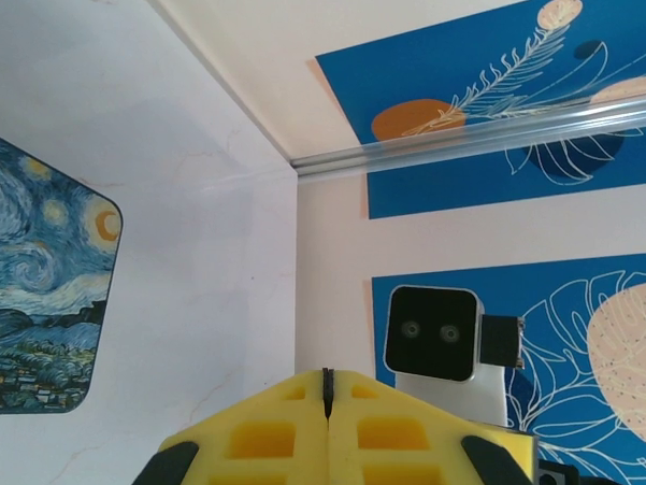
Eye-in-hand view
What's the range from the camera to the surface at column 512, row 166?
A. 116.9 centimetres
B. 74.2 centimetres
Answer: B
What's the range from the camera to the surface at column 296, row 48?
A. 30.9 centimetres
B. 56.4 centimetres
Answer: B
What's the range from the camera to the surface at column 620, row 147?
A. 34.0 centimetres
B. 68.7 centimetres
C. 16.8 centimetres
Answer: B
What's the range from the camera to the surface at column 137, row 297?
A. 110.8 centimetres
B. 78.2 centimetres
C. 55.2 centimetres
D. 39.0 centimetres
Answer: D
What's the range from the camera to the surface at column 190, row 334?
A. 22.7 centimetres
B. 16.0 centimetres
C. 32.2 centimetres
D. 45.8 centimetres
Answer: D
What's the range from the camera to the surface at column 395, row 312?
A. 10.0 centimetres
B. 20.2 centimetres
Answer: B
